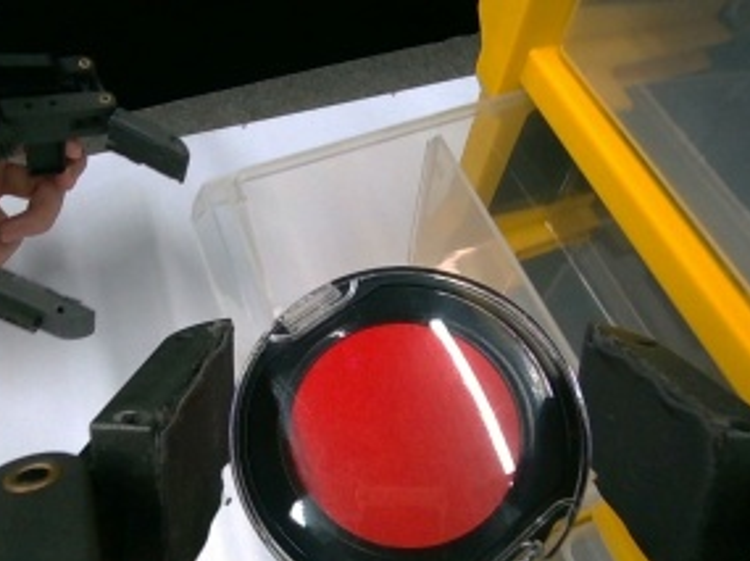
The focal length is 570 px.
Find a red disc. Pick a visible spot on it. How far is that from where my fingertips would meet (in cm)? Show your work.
Where the fingertips would meet: at (393, 360), depth ≈ 11.2 cm
Red disc: at (406, 417), depth ≈ 8.3 cm
Forward = object depth - fingertip depth = 8.3 - 11.2 = -2.9 cm
Right of the fingertips ≈ 0.0 cm
Down from the fingertips ≈ 0.6 cm
Total distance = √(forward² + right² + down²) = √((-2.9)² + 0.0² + 0.6²) = 3.0 cm
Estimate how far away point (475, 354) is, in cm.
8.7
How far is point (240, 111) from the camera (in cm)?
120.4
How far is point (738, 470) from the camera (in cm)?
6.5
